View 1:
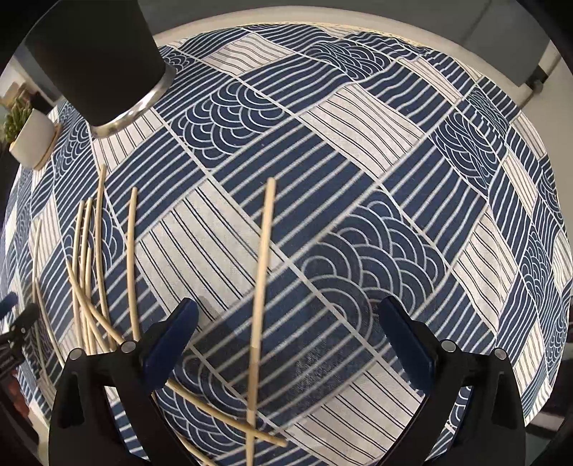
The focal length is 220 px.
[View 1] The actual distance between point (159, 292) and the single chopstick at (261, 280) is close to fifty-nine millimetres.
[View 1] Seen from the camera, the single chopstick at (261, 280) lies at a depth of one hundred six millimetres.
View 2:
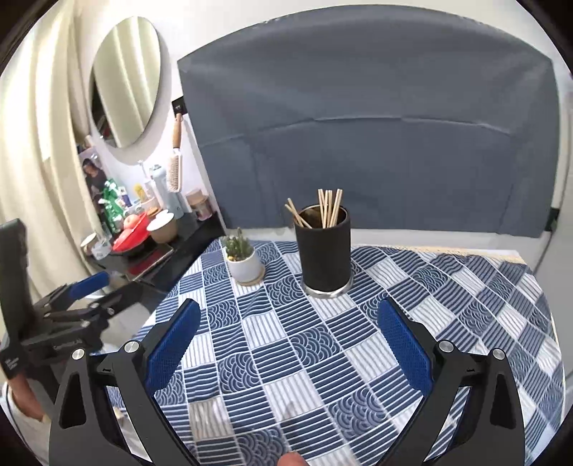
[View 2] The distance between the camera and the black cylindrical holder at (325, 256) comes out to three hundred eighty-eight millimetres.
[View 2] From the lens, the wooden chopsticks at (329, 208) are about four hundred twenty-five millimetres away.
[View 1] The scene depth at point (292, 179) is one hundred nineteen millimetres.
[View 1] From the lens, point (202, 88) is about one hundred forty-one millimetres away.
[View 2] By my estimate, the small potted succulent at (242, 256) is four hundred eighty-nine millimetres from the camera.
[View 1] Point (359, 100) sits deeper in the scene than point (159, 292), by twenty-nine millimetres.
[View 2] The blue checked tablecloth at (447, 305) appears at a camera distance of three hundred forty millimetres.
